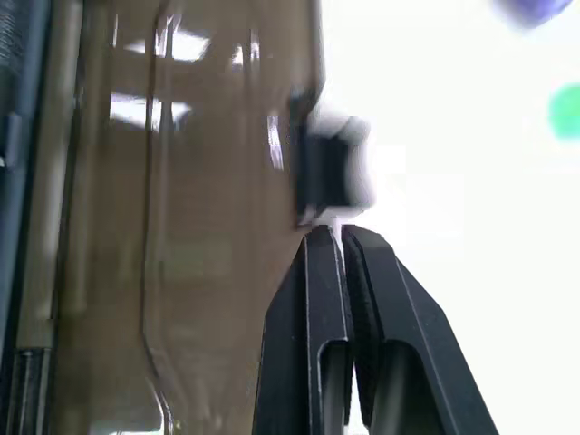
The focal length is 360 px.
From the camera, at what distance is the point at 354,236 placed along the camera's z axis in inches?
3.18

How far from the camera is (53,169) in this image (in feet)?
0.379

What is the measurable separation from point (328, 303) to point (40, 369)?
92mm

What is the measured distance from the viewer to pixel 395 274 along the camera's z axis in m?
0.071

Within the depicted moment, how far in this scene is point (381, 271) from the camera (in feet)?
0.233

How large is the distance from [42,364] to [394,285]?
10.3cm

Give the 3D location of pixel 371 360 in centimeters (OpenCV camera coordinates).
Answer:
(1.5, 2.5, 6.2)

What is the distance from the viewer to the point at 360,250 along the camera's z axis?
0.077 m

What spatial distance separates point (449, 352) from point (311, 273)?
0.028m

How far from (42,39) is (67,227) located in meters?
0.066

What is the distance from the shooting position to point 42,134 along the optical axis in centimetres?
11.6

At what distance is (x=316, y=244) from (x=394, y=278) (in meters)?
0.019

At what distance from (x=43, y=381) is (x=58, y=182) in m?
0.060

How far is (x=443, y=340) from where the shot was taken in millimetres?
61

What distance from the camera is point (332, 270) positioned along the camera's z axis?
0.072m

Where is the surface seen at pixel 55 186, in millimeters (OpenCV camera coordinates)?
(-75, -10, 115)

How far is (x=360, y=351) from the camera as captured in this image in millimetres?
66

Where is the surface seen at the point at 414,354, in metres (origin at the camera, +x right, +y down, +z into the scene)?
(0.021, 0.023, 0.058)
